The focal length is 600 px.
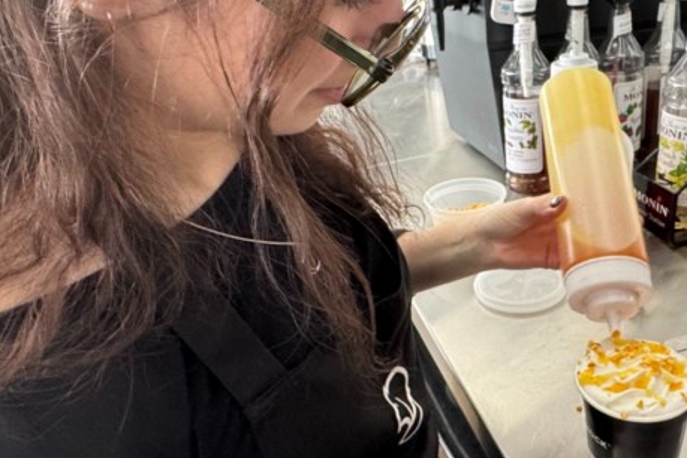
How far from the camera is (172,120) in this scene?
557mm

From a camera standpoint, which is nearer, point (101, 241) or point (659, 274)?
point (101, 241)

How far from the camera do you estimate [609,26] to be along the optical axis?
1124mm

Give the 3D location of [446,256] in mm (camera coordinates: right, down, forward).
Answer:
(152, 39, 857)

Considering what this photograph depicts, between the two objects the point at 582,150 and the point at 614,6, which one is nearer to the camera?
the point at 582,150

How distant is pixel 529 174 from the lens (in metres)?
1.12

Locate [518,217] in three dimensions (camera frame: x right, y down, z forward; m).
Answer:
(0.24, -0.01, 0.78)

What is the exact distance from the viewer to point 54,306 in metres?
0.49

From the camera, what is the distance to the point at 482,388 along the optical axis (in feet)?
2.49

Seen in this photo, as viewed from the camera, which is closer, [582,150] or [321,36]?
[321,36]

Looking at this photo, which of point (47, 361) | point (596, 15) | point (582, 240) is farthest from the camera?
point (596, 15)

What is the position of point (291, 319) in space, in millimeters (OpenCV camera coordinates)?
(-40, 78, 558)

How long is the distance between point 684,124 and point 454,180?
51 centimetres

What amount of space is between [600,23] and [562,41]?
0.11 meters

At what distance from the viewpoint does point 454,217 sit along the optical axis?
2.95ft

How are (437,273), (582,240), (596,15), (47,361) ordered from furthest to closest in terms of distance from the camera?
1. (596,15)
2. (437,273)
3. (582,240)
4. (47,361)

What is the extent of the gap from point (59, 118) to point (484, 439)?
0.55 m

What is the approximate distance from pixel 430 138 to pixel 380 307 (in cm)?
100

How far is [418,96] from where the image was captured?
1.99 meters

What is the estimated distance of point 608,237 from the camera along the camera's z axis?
0.59 metres

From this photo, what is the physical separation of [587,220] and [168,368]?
0.42 m

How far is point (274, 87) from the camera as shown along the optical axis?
0.52 meters

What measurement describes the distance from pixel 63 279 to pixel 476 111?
1019 millimetres
